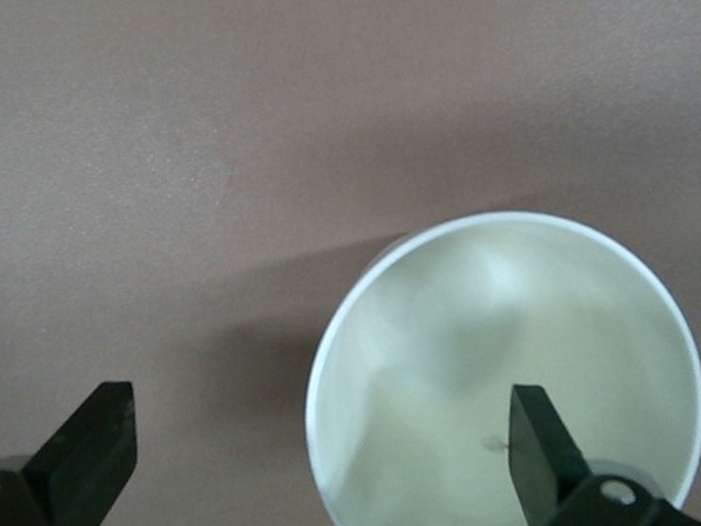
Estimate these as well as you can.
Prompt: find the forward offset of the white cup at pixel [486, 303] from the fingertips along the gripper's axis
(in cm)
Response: 3.8 cm

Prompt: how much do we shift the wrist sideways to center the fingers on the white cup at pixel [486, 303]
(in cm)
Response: 4.9 cm right

